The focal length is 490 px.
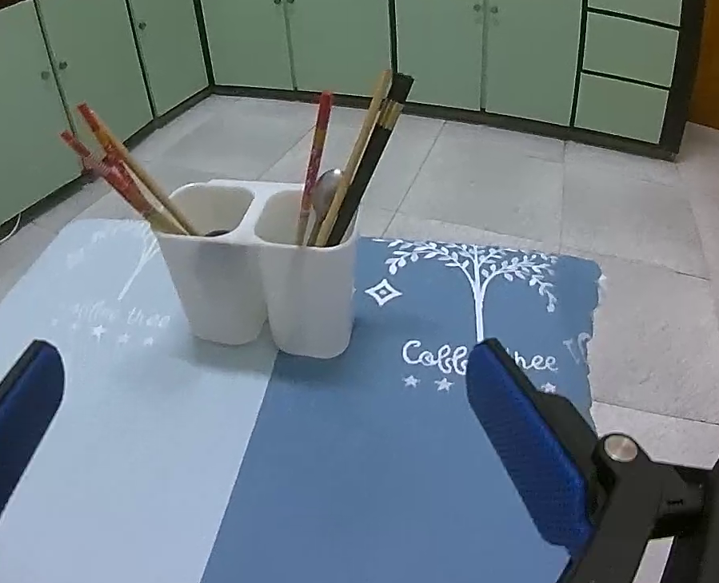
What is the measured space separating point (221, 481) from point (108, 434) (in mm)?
102

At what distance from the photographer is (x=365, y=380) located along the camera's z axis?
39.0 cm

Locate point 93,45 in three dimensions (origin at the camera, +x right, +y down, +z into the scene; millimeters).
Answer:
(-950, -886, 1427)

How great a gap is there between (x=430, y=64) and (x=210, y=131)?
3.112ft

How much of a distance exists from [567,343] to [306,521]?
0.264 metres

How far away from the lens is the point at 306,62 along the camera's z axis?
193.4cm

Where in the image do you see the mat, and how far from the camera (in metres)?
(305, 527), 0.301 metres

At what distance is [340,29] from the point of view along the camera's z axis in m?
1.774

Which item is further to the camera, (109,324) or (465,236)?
(465,236)

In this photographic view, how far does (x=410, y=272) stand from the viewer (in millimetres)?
480

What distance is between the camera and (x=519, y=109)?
1741 mm

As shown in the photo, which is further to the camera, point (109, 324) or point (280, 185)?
point (109, 324)

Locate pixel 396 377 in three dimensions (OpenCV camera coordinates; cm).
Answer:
(3.1, 6.9, 39.2)

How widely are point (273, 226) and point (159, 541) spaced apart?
0.247 metres

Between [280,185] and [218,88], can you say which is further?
[218,88]

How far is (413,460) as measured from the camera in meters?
0.339

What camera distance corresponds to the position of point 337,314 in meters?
0.372

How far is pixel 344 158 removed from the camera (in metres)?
1.674
